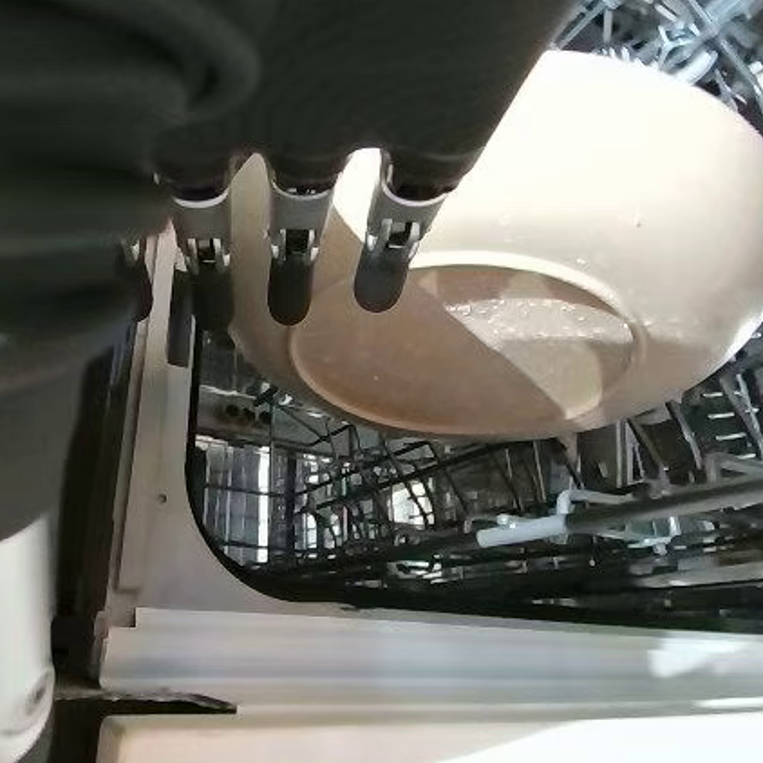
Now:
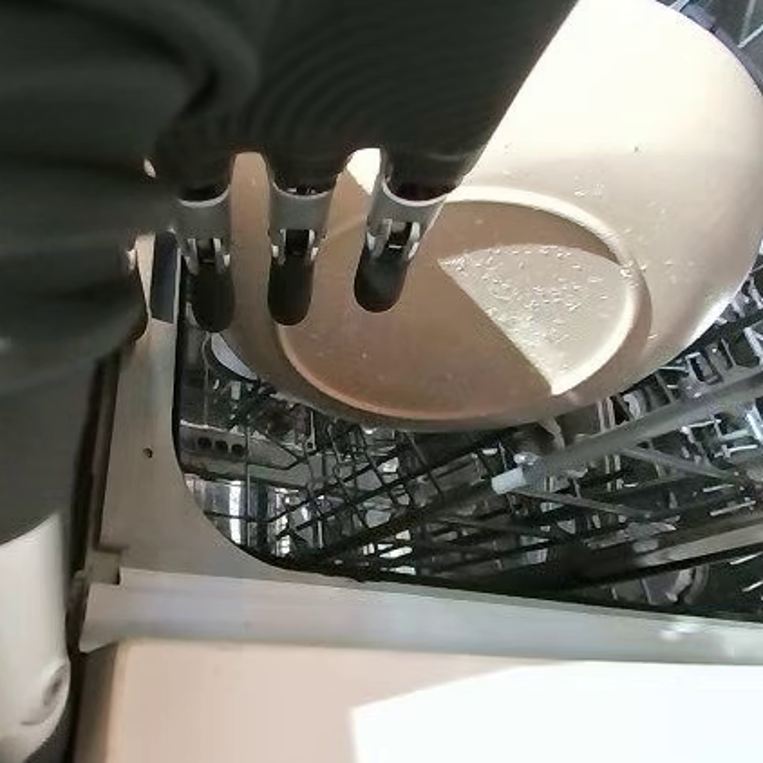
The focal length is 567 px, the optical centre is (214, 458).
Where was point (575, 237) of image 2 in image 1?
[577, 296]
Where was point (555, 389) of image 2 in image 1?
[567, 415]
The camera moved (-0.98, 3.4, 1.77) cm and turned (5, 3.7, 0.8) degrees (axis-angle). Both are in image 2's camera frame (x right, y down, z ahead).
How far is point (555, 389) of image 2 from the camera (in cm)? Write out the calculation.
Match in image 1: (567, 415)
Lens distortion: small
Corrected for the turn = (567, 415) rotated by (-5, -3.7, -0.8) degrees = (517, 461)
Disparity in y = 461 - 389 = 72 px
Pixels from centre = 461 - 458 = 3 px
Depth = (focal length * move down - pixels from centre * move ahead) / disparity = (567 * 3.4 - 3 * 1.77) / 72 = (1927.8 - 5.31) / 72 = 1922.49 / 72 = 26.7 cm
